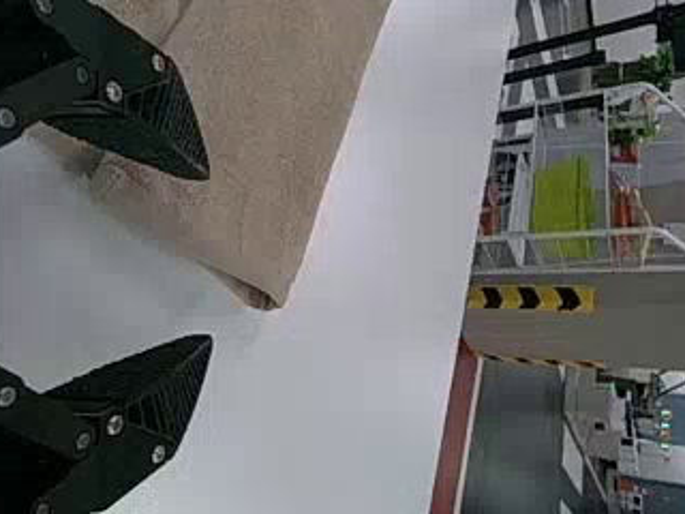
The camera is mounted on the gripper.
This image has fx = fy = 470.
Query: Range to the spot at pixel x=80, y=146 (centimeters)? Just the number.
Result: 22.7
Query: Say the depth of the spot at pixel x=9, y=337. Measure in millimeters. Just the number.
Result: 202
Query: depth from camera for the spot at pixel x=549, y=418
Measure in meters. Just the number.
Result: 5.221
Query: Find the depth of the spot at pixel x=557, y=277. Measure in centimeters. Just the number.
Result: 218.0
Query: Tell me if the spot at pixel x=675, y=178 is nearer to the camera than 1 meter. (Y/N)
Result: N.
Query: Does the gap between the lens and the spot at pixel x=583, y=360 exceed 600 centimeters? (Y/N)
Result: N.
